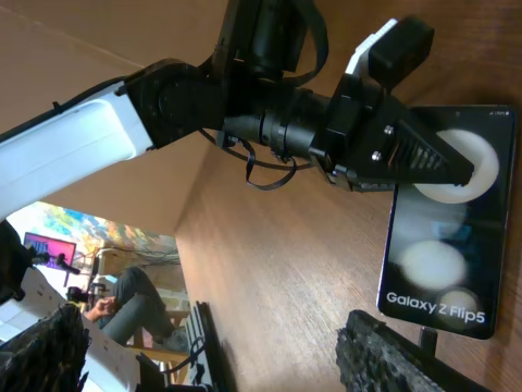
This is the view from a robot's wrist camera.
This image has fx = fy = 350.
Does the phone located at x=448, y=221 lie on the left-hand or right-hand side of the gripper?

From what I can see, right.

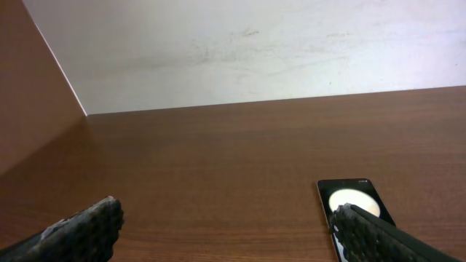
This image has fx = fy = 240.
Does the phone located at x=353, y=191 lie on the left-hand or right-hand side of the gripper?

From what I can see, right.

